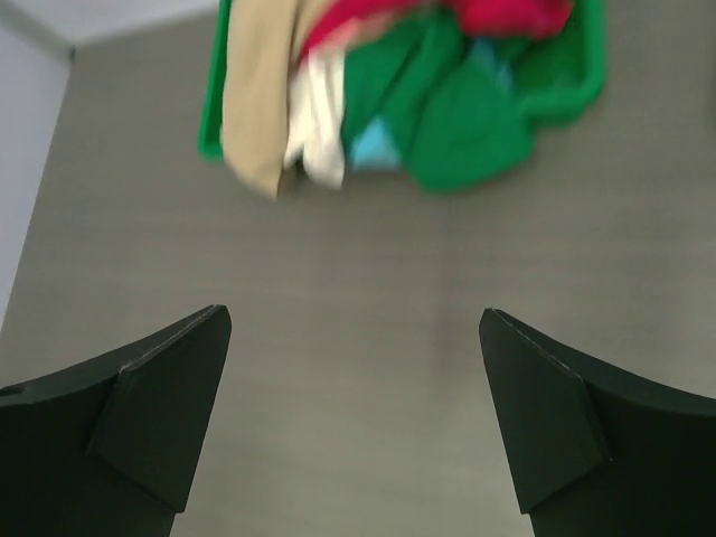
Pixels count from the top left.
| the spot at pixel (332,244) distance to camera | 0.425 m |
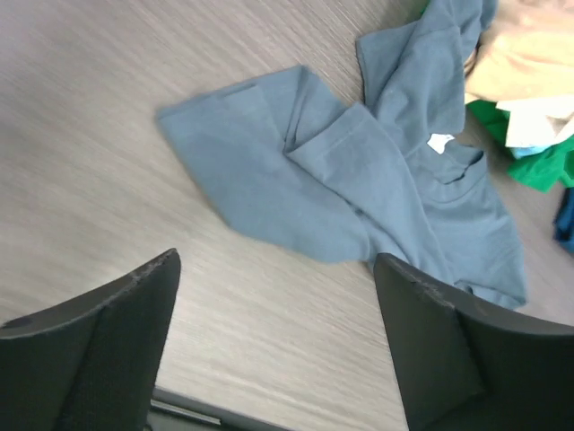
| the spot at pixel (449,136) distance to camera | 0.471 m |
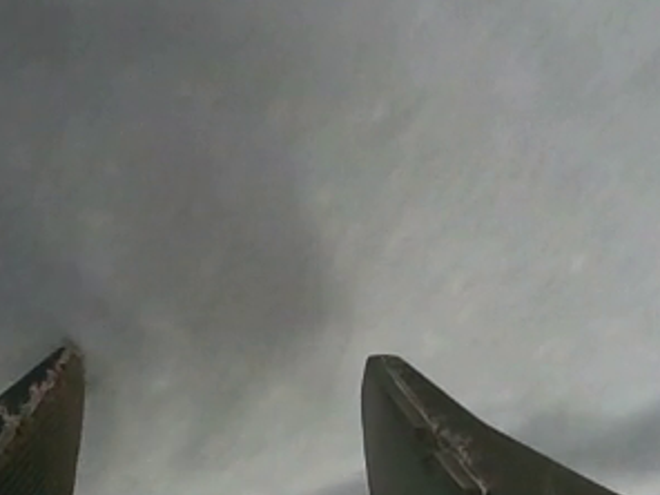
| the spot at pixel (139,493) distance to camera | 0.165 m |
